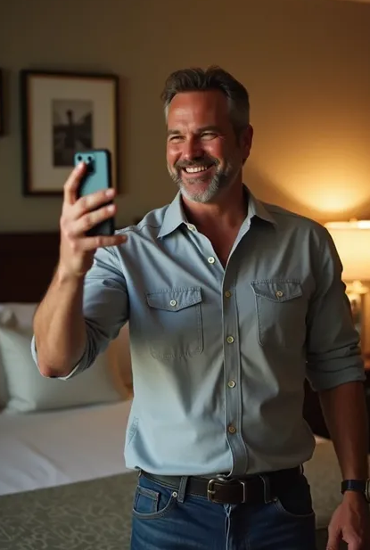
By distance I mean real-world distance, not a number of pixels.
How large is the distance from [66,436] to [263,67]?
2.14 m

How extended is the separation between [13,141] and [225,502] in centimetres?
244

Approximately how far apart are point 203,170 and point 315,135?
2801mm

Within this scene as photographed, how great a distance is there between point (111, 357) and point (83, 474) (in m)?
0.82

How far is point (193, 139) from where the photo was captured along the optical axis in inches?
57.8

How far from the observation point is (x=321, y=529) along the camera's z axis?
79.1 inches

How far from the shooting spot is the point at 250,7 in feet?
12.8

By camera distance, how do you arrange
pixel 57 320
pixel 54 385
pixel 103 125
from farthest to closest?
pixel 103 125 > pixel 54 385 > pixel 57 320

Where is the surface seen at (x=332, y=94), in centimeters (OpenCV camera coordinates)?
(76, -93, 416)

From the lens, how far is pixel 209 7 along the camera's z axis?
3787 millimetres

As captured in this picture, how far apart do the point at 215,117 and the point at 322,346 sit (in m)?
0.48

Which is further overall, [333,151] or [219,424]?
[333,151]

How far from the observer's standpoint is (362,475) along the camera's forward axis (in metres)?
1.53

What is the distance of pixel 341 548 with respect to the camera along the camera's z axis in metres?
1.97

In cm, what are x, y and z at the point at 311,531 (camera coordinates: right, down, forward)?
(22, 46, 144)

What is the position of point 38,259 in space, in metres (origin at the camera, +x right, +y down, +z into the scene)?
(-0.63, -0.07, 3.49)

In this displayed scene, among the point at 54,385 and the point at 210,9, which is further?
the point at 210,9

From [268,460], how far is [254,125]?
275 centimetres

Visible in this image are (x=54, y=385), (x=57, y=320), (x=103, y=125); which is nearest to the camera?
(x=57, y=320)

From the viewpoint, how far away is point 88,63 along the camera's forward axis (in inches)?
140

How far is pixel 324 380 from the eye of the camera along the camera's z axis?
5.21 ft

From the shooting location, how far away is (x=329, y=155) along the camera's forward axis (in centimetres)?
420

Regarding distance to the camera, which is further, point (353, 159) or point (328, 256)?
point (353, 159)
